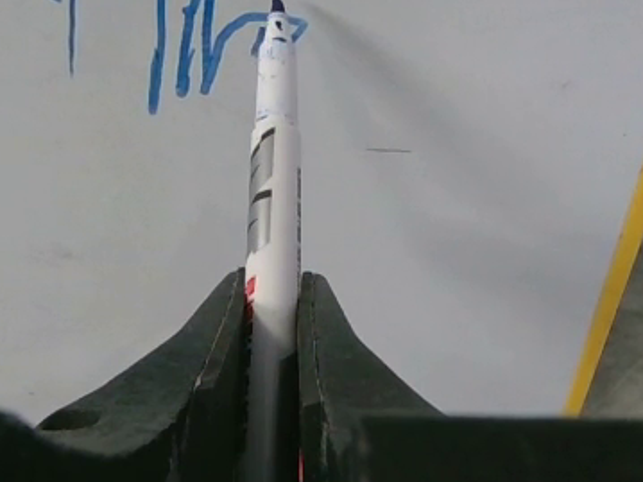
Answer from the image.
What's the distance from my viewpoint to pixel (543, 393)? In cm, please. Roughly is fine.
25 centimeters
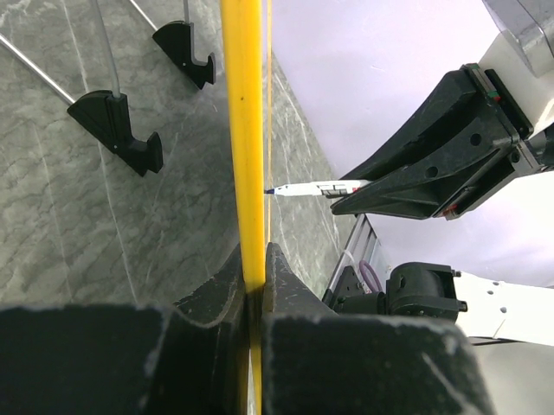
What's the distance from my viewpoint to pixel (511, 27)? In cm, please. Roughly is fine.
16 centimeters
